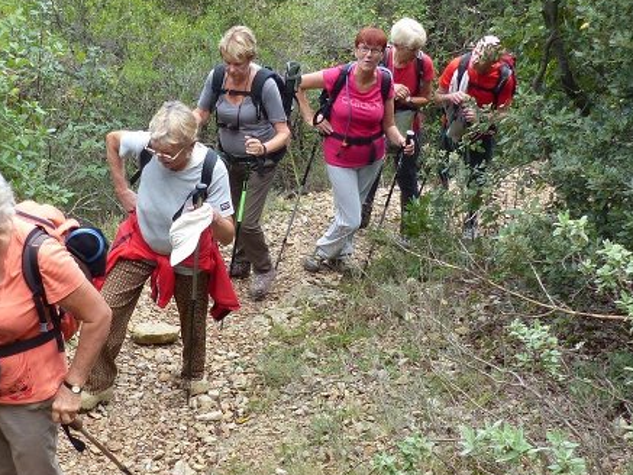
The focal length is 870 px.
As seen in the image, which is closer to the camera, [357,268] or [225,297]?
[225,297]

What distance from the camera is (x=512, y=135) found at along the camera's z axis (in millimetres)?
5915

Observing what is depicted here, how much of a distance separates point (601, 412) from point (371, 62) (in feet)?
10.1

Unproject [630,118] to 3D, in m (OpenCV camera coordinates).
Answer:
(1.70, -0.65, 5.12)

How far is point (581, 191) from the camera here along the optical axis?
541 cm

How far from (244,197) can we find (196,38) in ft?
18.6

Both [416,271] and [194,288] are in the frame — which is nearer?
[194,288]

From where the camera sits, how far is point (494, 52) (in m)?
6.74

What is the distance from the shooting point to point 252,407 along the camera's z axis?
558 centimetres

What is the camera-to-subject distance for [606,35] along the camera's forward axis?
5.19m

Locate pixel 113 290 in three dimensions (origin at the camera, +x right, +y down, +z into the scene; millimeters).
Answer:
(-1211, 315, 5084)

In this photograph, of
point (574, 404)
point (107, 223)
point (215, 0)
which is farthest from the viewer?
point (215, 0)

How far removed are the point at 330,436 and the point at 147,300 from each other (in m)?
2.76

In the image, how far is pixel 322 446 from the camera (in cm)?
493

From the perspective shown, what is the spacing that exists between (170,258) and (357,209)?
83.4 inches

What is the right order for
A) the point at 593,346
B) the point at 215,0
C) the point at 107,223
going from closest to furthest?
1. the point at 593,346
2. the point at 107,223
3. the point at 215,0

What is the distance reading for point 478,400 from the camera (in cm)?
472

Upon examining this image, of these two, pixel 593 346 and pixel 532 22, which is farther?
pixel 532 22

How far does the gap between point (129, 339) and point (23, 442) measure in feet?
9.28

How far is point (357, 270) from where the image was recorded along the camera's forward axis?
709cm

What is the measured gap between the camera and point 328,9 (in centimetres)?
1318

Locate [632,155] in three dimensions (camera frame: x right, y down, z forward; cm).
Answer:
(170, -44, 508)

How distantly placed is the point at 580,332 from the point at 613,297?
31cm
